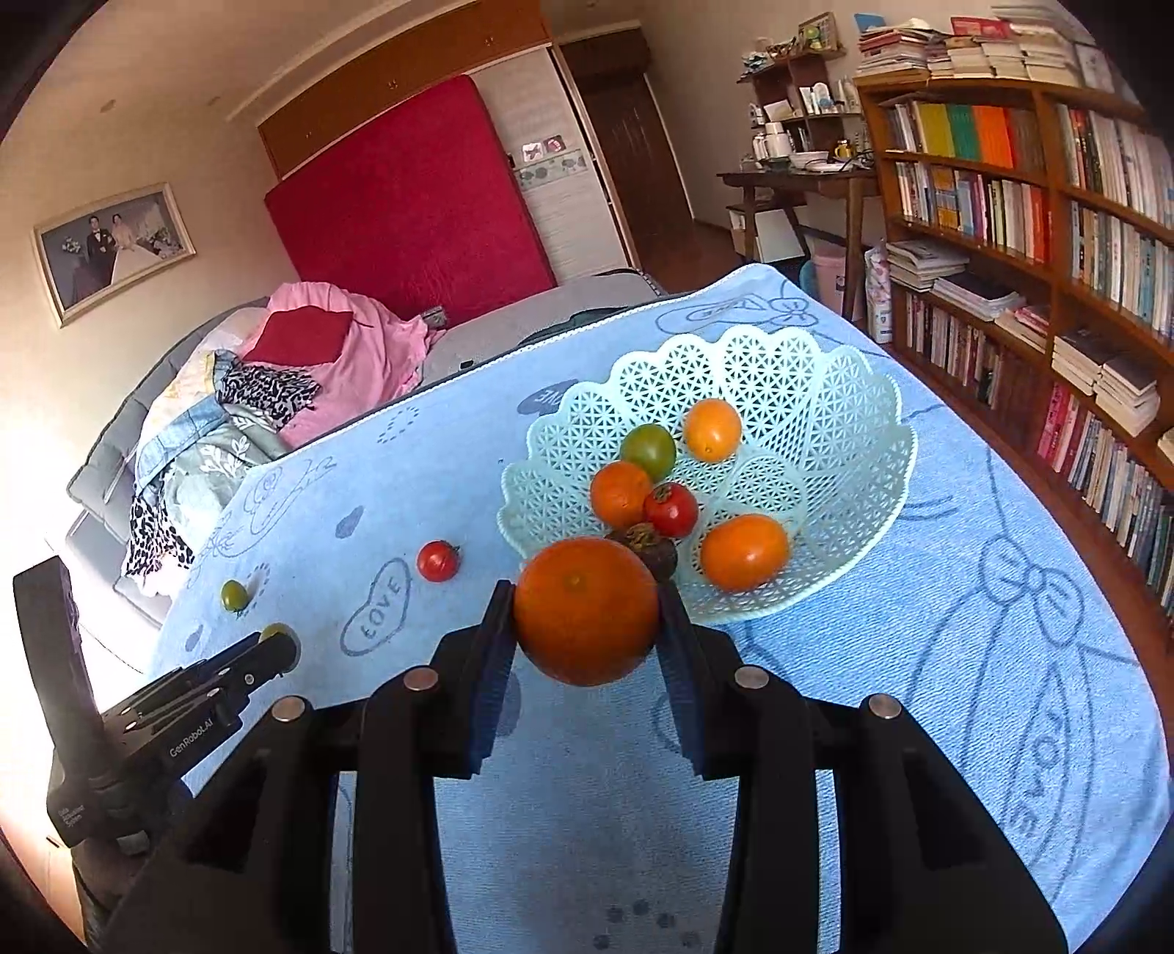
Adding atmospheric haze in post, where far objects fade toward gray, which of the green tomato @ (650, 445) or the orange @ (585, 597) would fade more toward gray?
the green tomato
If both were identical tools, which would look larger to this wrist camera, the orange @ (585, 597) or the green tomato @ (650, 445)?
the orange
